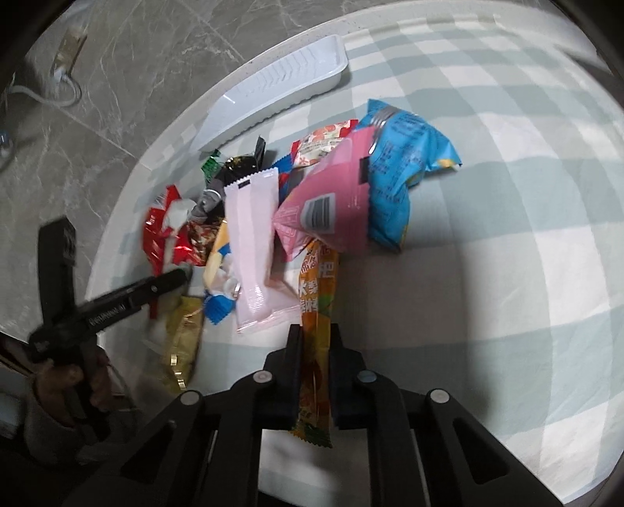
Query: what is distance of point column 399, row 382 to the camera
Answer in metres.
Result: Depth: 0.110 m.
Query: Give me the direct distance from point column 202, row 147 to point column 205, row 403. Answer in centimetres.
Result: I get 35.2 cm.
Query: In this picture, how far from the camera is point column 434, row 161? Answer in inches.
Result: About 4.4 in from the camera.
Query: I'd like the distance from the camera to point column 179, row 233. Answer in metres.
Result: I'd say 0.160 m.
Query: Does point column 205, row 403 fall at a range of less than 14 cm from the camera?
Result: Yep
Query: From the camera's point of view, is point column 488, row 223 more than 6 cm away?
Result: Yep
